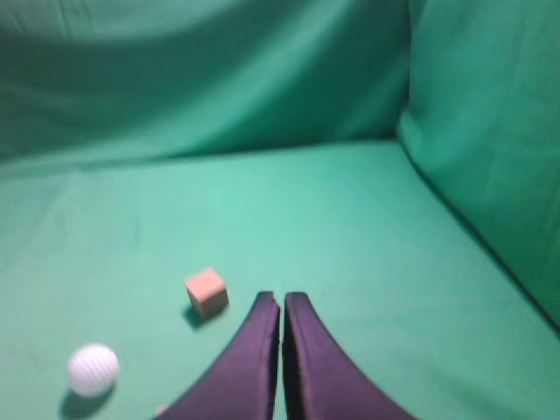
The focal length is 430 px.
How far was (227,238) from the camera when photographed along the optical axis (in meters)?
0.469

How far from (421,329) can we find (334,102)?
12.96 inches

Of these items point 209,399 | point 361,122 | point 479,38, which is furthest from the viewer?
point 361,122

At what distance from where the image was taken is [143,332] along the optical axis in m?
0.381

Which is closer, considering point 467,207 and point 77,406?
point 77,406

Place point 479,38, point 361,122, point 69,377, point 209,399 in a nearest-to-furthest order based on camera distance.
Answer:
1. point 209,399
2. point 69,377
3. point 479,38
4. point 361,122

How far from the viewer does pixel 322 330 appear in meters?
0.092

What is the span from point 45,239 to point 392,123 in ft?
1.514

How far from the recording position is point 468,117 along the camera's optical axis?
1.373 feet

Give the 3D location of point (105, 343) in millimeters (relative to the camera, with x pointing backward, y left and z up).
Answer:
(-376, 153, -130)

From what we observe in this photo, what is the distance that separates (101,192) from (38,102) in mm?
154

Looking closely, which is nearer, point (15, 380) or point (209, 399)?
point (209, 399)

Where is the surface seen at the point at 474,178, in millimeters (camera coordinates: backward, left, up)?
(-416, -186, 16)

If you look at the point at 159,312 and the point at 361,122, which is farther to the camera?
the point at 361,122

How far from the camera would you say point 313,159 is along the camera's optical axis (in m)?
0.569

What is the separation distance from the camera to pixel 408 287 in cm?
39.0

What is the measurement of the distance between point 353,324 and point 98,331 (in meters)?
0.226

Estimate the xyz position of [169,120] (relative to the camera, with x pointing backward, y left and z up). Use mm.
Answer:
(-602, 158, 103)

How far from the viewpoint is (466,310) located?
0.365 m

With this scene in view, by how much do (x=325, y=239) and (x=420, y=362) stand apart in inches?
6.15

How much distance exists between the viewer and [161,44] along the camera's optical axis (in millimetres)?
539

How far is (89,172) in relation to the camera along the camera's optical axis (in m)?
0.603

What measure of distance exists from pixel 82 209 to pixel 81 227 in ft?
0.115
